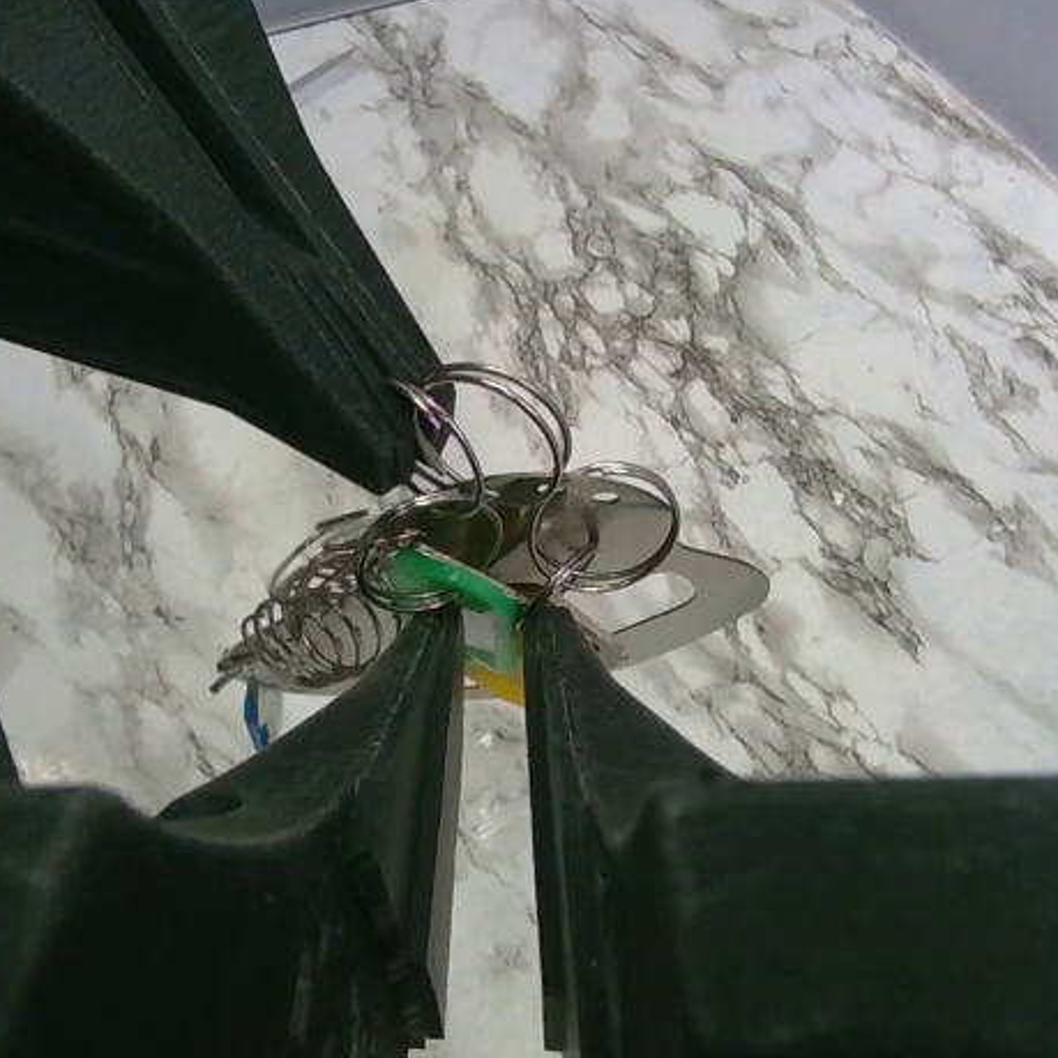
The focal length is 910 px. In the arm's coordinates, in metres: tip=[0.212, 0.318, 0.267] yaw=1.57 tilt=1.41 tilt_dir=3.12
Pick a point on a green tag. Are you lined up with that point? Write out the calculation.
Green tag: pixel (492, 607)
Going straight down, the gripper lands at: (497, 629)
Gap right in the picture: about -0.001 m
Gap up in the picture: about 0.001 m
Picture right, in the arm's axes = (cos(yaw), sin(yaw)) = (cos(1.57), sin(1.57)) = (0.001, 1.000)
Picture up, in the arm's axes = (-sin(yaw), cos(yaw)) = (-1.000, 0.001)
Move = gap right * picture right + gap up * picture up = -0.001 * (0.001, 1.000) + 0.001 * (-1.000, 0.001) = (-0.001, -0.001) m
Goal = tip + move = (0.212, 0.318) + (-0.001, -0.001) = (0.211, 0.317) m
Length of the move = sqrt((-0.001)^2 + (-0.001)^2) = 0.001 m
Lined up (within 0.02 m)? 0.001 < 0.02, so yes
